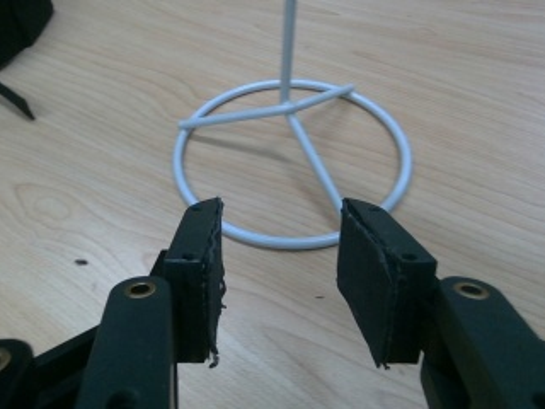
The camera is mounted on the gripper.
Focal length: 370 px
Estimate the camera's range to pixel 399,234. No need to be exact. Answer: That's 0.08m.
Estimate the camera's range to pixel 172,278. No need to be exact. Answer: That's 0.07m.
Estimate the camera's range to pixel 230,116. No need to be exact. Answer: That's 0.21m.
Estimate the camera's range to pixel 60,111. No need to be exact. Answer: That's 0.25m.
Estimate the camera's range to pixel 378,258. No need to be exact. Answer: That's 0.08m.
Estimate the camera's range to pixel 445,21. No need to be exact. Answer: That's 0.32m.
